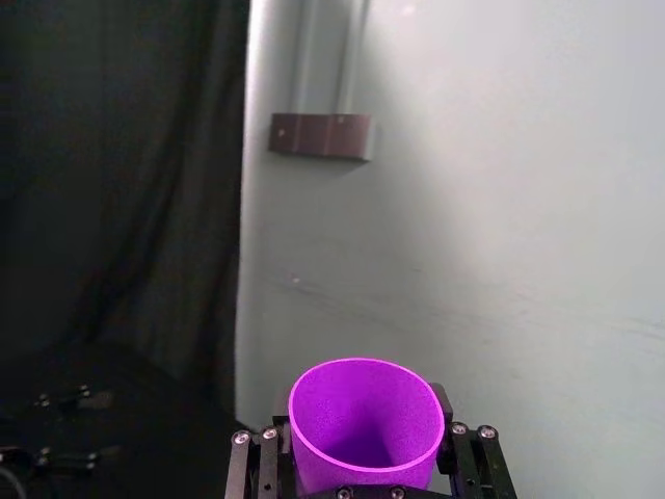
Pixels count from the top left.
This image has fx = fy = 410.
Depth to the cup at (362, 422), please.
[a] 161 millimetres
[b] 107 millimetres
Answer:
[a] 161 millimetres
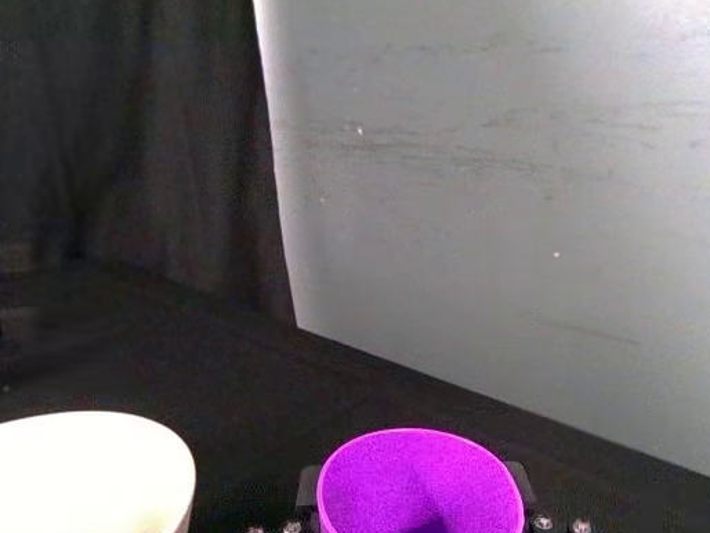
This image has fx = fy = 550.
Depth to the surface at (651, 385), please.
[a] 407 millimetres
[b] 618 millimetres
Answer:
[b] 618 millimetres
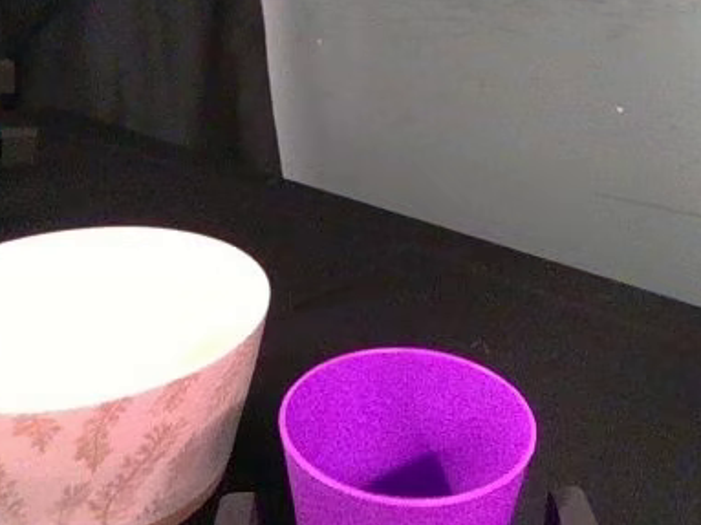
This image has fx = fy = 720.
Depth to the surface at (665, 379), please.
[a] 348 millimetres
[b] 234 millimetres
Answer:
[a] 348 millimetres
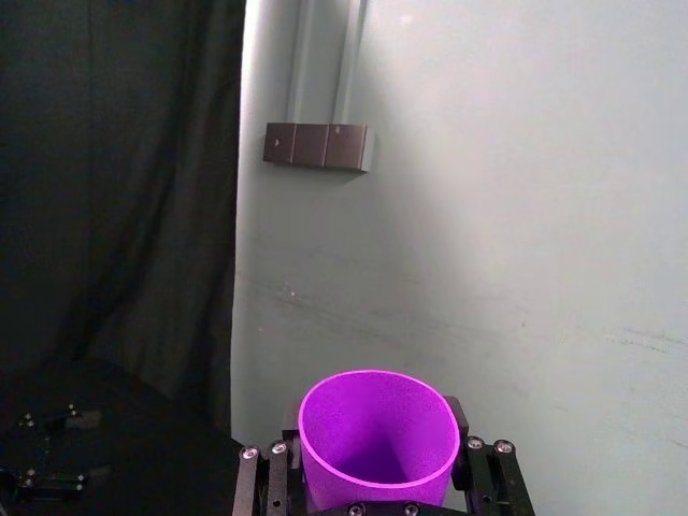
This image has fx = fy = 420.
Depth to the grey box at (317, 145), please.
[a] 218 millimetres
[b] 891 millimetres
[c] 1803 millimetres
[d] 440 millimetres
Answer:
[b] 891 millimetres
